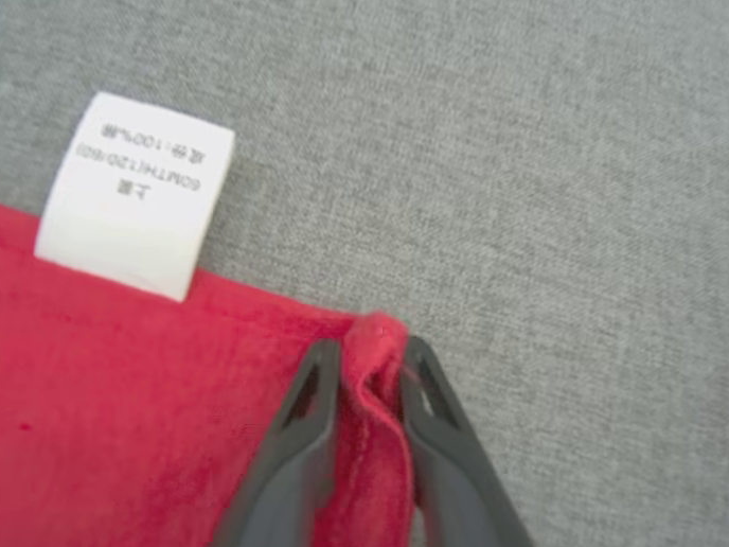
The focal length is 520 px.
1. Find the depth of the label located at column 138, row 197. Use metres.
0.088 m
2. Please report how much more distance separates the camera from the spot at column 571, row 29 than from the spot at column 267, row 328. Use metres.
0.041 m
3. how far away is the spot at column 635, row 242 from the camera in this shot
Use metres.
0.120 m
